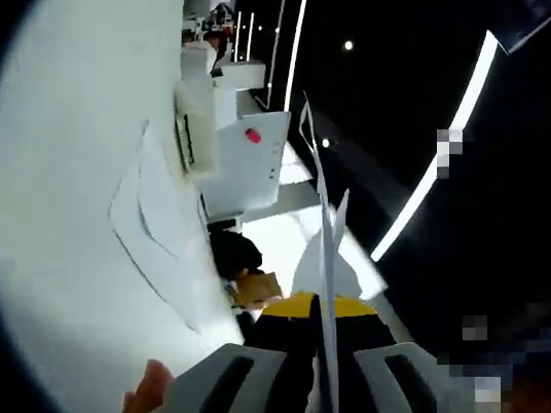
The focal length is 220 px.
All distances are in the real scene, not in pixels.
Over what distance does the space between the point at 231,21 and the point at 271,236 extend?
7.233 metres

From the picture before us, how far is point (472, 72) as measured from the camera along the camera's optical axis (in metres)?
0.860

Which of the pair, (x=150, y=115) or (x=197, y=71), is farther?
(x=197, y=71)

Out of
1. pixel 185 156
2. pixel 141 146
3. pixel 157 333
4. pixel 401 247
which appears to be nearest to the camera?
pixel 157 333

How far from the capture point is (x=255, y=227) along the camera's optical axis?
3.375 metres

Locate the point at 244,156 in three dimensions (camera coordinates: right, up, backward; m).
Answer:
(-0.210, 0.320, -1.382)

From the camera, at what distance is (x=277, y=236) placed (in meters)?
3.303

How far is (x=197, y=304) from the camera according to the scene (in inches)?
17.72

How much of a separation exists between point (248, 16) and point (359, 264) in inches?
302.60

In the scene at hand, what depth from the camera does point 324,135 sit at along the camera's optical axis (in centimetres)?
376.5

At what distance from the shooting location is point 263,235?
3.293 meters

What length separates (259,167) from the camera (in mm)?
1518

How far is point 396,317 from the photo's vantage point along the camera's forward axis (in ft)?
7.973

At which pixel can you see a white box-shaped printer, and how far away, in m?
[239, 152], 1.342 m

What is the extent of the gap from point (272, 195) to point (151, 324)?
5.460 feet

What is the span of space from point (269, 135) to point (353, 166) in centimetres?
235.5

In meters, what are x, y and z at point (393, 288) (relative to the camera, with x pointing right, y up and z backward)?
(1.729, -1.281, -2.775)

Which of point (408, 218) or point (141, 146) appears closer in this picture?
point (141, 146)

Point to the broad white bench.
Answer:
[59,152]
